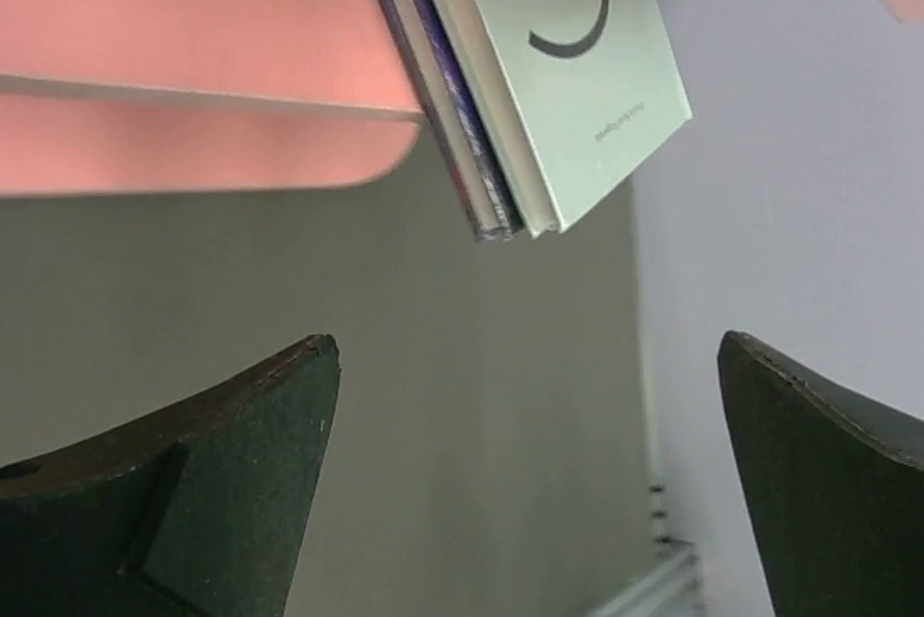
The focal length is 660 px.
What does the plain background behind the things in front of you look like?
It is a plain grey surface, with a paler bluish-white surface on the right.
Is the spot @ [455, 112] less than 94 millimeters from where the fingers end? (yes/no)
no
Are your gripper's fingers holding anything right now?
No, there is nothing between my gripper's fingers.
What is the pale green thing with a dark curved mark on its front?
A book
